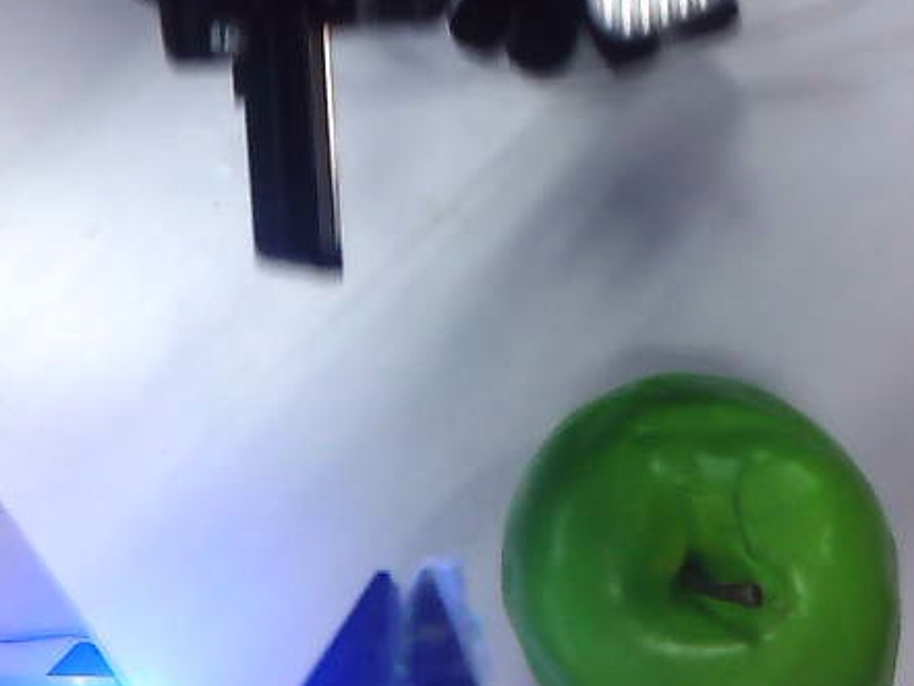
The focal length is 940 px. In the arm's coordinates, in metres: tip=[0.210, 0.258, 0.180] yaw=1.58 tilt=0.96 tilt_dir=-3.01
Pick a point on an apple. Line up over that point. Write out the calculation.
Apple: at (699, 548)
Going straight down, the gripper lands at: (528, 596)
Error right in the image ≈ 0.033 m
Error up in the image ≈ 0.010 m
Image right, in the arm's axes = (cos(yaw), sin(yaw)) = (cos(1.58), sin(1.58)) = (-0.009, 1.000)
Image up, in the arm's axes = (-sin(yaw), cos(yaw)) = (-1.000, -0.009)
Move = error right × image right + error up × image up = 0.033 × (-0.009, 1.000) + 0.010 × (-1.000, -0.009) = (-0.010, 0.033) m
Goal = tip + move = (0.210, 0.258) + (-0.010, 0.033) = (0.200, 0.291) m
Length of the move = √((-0.010)² + 0.033²) = 0.034 m
Lined up already (within 0.02 m)? 0.034 ≥ 0.02, so no
